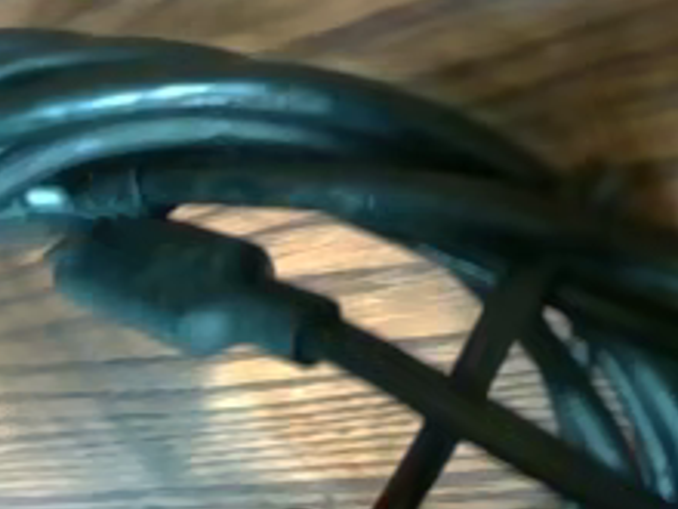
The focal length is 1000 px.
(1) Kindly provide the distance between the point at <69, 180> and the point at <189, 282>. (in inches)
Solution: 0.7 inches
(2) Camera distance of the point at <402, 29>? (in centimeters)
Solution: 11.1 centimeters
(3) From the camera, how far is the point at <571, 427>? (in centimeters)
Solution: 10.5 centimeters
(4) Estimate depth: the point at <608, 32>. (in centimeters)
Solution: 9.9 centimeters
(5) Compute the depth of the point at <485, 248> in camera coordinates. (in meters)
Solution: 0.095 meters
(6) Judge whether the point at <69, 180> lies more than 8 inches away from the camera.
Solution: no
